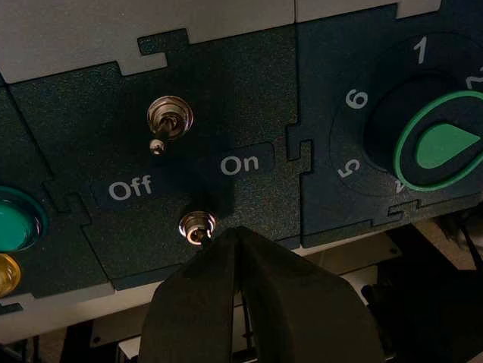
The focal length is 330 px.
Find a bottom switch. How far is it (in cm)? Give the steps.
Location: (196, 227)
Endpoints: (178, 228), (215, 228)
Apparent size = 215 − 178 = 37 px
Real size ≈ 1.7 cm
Distance = focal length × real size ÷ apparent size = 330 × 1.7 ÷ 37 = 15.2 cm
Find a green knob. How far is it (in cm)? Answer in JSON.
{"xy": [451, 146], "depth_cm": 12.4}
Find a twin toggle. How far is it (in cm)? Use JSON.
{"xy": [169, 120], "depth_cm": 11.9}
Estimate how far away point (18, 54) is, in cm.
10.4
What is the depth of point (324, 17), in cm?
11.2
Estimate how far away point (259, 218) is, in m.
0.16
